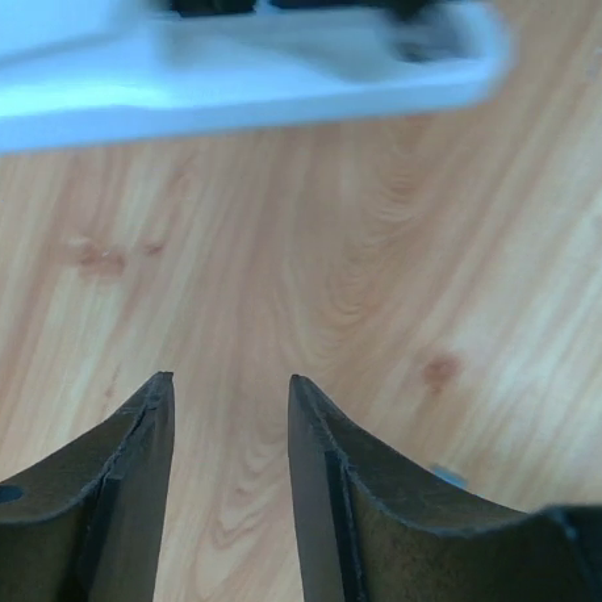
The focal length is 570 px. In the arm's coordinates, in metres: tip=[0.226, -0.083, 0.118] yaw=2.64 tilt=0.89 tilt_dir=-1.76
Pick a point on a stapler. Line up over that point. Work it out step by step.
Stapler: pixel (193, 72)
Where the gripper would land: (318, 346)
Error right in the image: about 0.015 m (as if seen from straight overhead; perspective puts the point's pixel left of the landing spot)
Error up in the image: about 0.060 m
Image right, in the arm's axes = (cos(yaw), sin(yaw)) = (cos(2.64), sin(2.64)) = (-0.877, 0.481)
Image up, in the arm's axes = (-sin(yaw), cos(yaw)) = (-0.481, -0.877)
Move = error right * image right + error up * image up = 0.015 * (-0.877, 0.481) + 0.060 * (-0.481, -0.877) = (-0.042, -0.045) m
Target = tip + move = (0.226, -0.083) + (-0.042, -0.045) = (0.184, -0.128) m
Length of the move = sqrt((-0.042)^2 + (-0.045)^2) = 0.062 m
Already lined up (within 0.02 m)? 0.062 >= 0.02, so no
